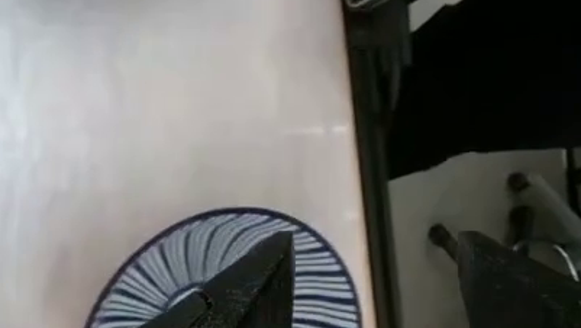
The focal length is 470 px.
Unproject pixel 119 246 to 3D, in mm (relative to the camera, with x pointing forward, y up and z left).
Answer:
(232, -39, 81)

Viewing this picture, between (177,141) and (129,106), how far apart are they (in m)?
0.03

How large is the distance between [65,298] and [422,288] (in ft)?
3.92

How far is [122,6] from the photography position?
0.824ft

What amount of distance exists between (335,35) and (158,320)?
0.26 meters

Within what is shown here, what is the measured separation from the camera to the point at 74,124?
0.23m

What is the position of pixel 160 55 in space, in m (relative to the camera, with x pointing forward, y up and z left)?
(0.254, 0.056, 0.068)

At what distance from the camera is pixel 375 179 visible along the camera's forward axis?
11.71 inches

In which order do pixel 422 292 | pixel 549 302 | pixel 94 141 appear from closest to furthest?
pixel 549 302 → pixel 94 141 → pixel 422 292

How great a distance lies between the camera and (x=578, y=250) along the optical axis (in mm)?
1463

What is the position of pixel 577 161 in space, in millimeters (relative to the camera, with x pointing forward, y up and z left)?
(1693, 9, -1097)

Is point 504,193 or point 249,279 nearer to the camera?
point 249,279

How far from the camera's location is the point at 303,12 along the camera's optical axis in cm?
29.4

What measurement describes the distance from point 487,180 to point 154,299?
141.5 cm

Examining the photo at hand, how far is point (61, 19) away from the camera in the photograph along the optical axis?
0.782 feet

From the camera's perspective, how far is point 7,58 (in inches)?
8.85

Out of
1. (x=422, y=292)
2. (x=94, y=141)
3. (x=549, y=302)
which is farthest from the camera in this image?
(x=422, y=292)

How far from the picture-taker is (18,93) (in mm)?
224

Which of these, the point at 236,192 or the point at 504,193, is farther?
the point at 504,193

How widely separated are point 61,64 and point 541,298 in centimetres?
23.2

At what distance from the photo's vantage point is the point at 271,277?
81 millimetres

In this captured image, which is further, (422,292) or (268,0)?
(422,292)

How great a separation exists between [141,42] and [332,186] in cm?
13.3
